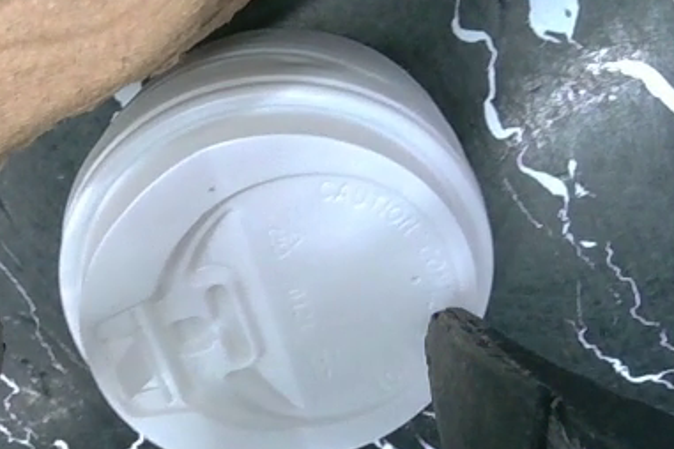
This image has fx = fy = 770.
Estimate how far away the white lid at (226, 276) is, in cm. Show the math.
Physical size: about 8.1 cm
Opposite edges: (80, 350), (463, 158)
Size in the image = sqrt((463 - 80)^2 + (350 - 158)^2) = 428 px
Distance = focal length * physical size / size in the image = 770 * 8.1 / 428 = 14.6 cm
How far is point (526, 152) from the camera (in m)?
0.180
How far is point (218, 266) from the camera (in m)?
0.140
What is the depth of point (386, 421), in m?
0.157
